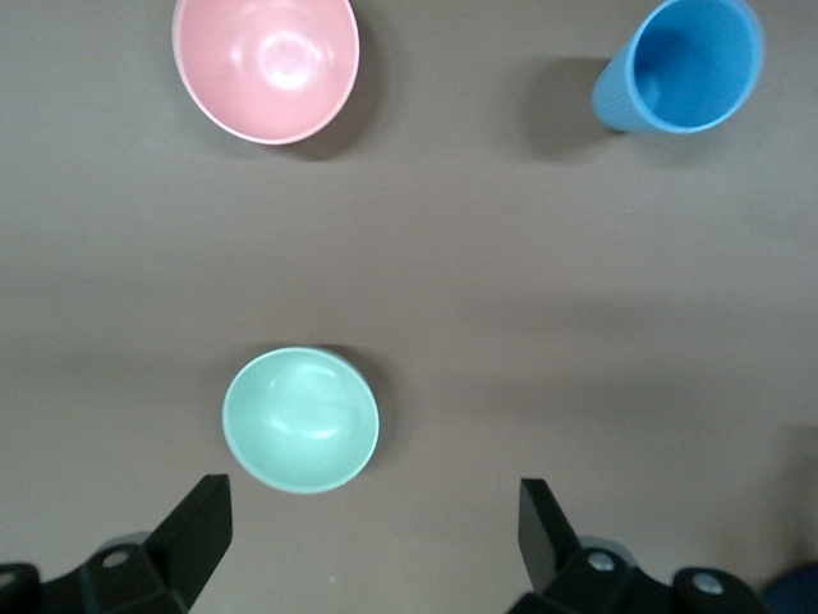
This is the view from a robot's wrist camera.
forward gap from the fingertips along the approach axis to the pale green bowl at 299,416 (cm)	30.6
gripper lateral delta to the pale green bowl at 299,416 (cm)	left 9.5
